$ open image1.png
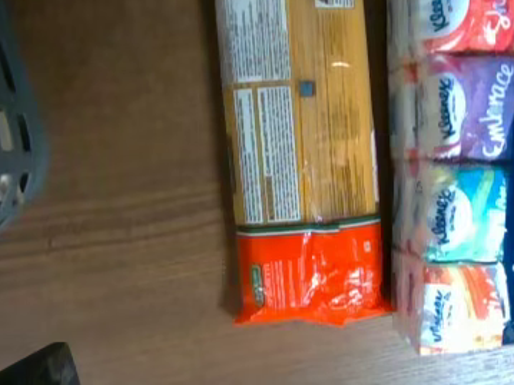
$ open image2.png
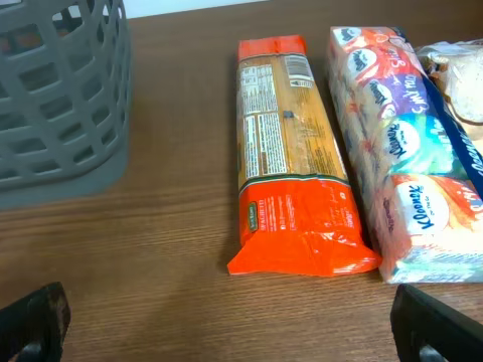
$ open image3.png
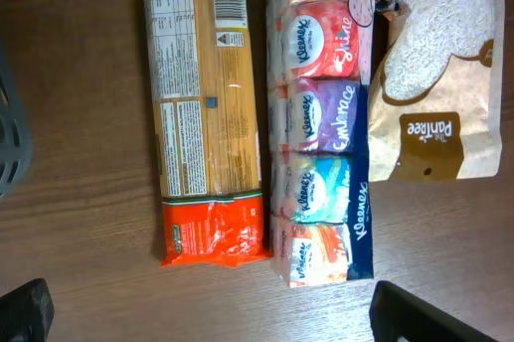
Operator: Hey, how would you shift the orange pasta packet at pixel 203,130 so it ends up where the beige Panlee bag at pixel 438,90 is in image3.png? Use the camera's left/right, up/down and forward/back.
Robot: right: 21.5 cm, up: 4.2 cm, forward: 3.5 cm
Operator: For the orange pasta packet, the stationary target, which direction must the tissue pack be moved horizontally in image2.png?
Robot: left
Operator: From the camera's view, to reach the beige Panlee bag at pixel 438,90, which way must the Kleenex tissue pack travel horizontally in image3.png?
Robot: right
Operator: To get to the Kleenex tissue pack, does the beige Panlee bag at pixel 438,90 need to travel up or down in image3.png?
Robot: down
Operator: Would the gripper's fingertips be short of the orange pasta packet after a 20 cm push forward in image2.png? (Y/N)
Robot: N
